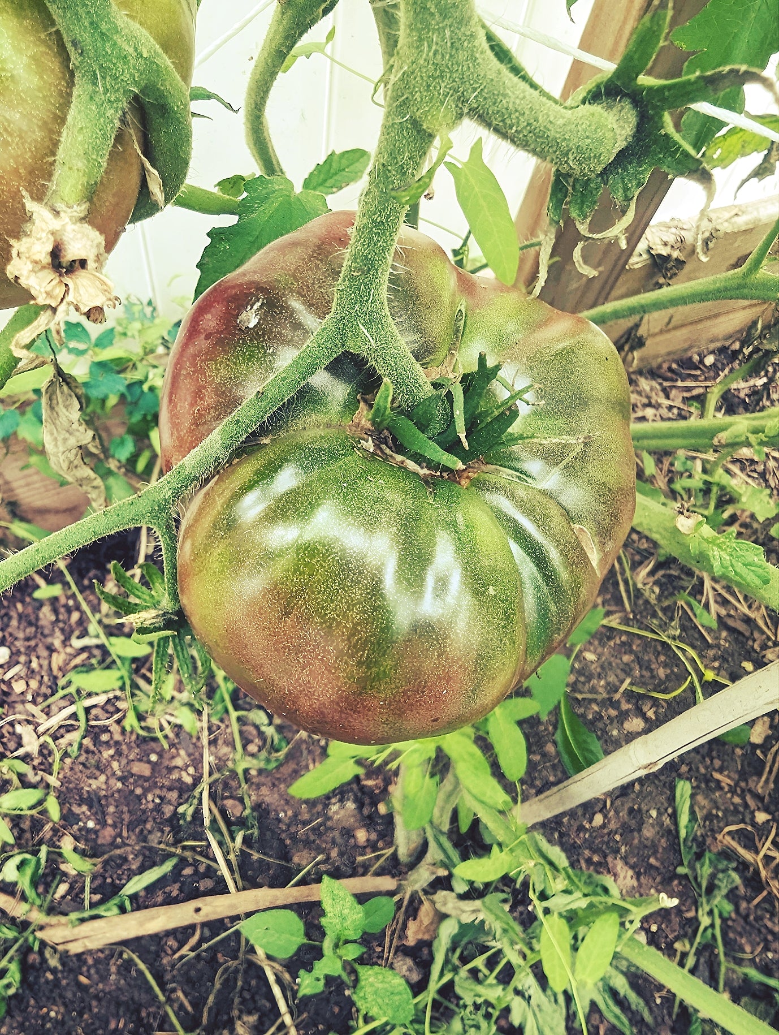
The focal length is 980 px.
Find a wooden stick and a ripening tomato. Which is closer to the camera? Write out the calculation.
Wooden stick: pixel (186, 914), depth ~ 29.9 cm
Ripening tomato: pixel (380, 532), depth ~ 19.3 cm
Compare the depths: 19.3 < 29.9
Closer: ripening tomato
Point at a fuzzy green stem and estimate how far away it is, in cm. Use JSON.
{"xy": [690, 295], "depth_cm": 29.0}
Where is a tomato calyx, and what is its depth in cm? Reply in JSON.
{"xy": [444, 422], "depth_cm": 20.3}
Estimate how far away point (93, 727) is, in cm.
33.7
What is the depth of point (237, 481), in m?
0.201
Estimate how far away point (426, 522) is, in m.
0.197
